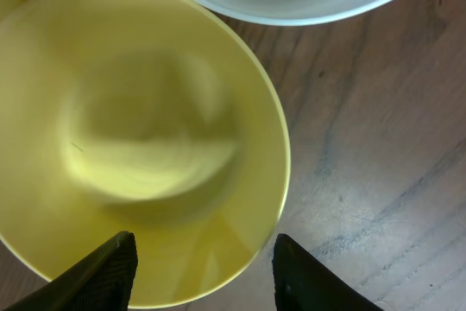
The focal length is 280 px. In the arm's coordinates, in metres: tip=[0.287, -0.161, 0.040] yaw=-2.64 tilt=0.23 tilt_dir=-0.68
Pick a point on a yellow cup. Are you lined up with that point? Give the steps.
Yellow cup: pixel (123, 136)
Where the gripper would land: (209, 205)
Gap right in the image ≈ -0.044 m
Gap up in the image ≈ 0.033 m
Image right, in the arm's axes = (cos(yaw), sin(yaw)) = (cos(-2.64), sin(-2.64)) = (-0.877, -0.481)
Image up, in the arm's axes = (-sin(yaw), cos(yaw)) = (0.481, -0.877)
Move = gap right · image right + gap up · image up = -0.044 · (-0.877, -0.481) + 0.033 · (0.481, -0.877) = (0.054, -0.008) m
New position = tip + move = (0.287, -0.161) + (0.054, -0.008) = (0.341, -0.169) m
Distance to move = √(0.054² + (-0.008)²) = 0.055 m
Lined up (within 0.02 m)? 0.055 ≥ 0.02, so no
